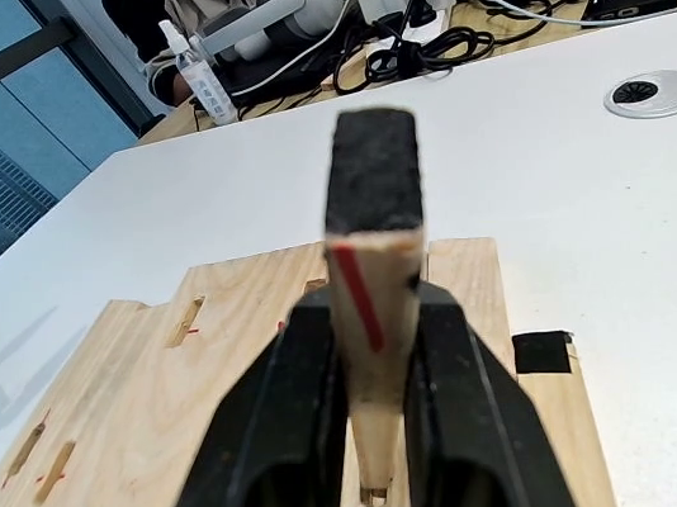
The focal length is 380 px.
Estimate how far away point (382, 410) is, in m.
0.08
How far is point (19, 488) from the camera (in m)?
0.20
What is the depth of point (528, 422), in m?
0.06
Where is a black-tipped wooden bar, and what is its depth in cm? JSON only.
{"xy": [374, 261], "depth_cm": 5.6}
